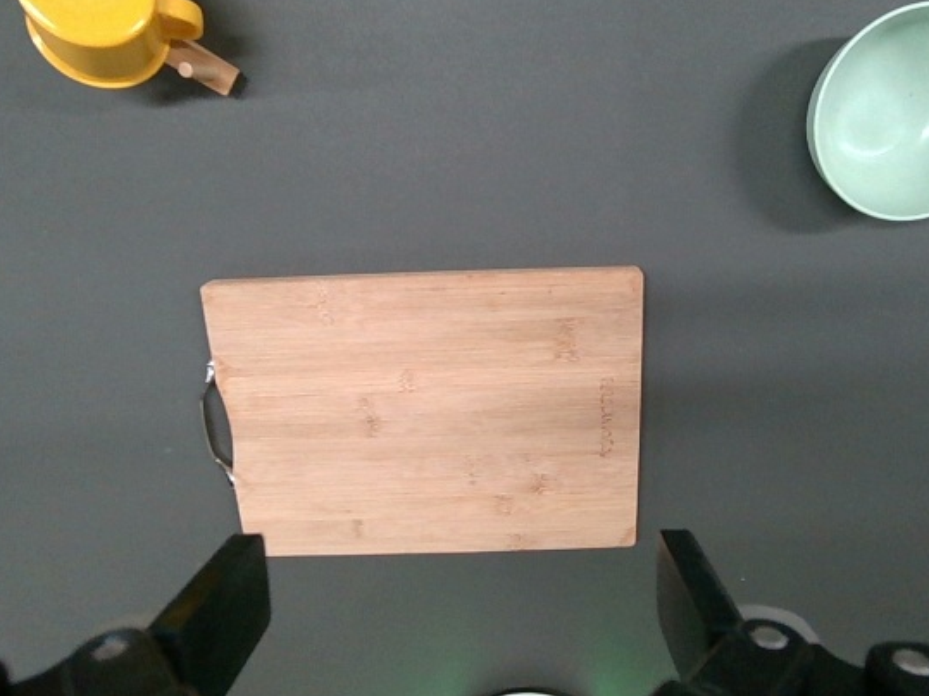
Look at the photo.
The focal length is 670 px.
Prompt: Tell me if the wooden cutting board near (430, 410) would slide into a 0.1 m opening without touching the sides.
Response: No.

